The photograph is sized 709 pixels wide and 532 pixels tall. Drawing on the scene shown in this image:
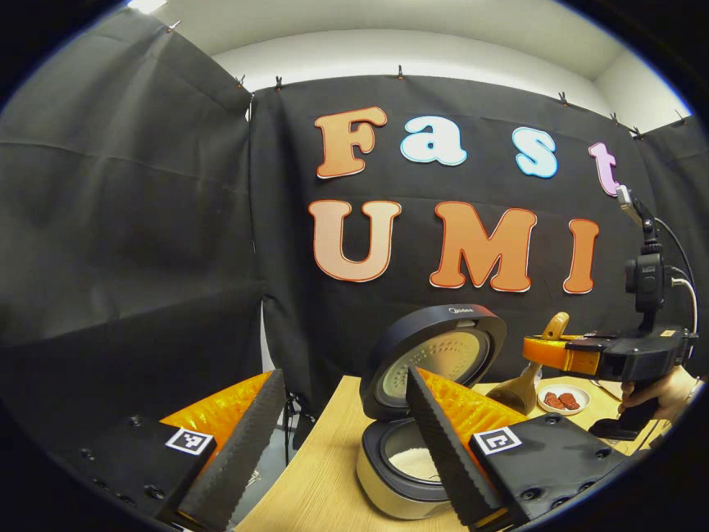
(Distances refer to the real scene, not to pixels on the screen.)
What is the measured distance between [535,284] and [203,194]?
113.9 cm

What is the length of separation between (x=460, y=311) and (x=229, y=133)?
97.0 centimetres

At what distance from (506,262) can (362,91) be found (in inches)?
36.18

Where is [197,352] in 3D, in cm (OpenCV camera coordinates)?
(-44.9, 28.6, 62.2)

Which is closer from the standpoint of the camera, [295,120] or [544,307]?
[544,307]

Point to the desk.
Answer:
(324, 489)

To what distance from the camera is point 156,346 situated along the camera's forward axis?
46.9 centimetres

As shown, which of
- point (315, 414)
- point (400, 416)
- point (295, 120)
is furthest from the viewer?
point (315, 414)

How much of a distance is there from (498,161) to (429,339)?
31.02 inches

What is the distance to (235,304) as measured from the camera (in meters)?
0.840

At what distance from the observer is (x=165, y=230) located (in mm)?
530

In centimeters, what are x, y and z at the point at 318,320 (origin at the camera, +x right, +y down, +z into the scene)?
(-14.4, 25.1, 102.3)

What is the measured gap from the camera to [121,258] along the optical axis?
39.2 cm

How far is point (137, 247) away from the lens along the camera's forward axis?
43.8 centimetres

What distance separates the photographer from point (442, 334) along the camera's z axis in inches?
12.89

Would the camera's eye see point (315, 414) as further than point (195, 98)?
Yes

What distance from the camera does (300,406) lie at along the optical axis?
1071 mm

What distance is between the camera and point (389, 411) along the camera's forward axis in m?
0.367
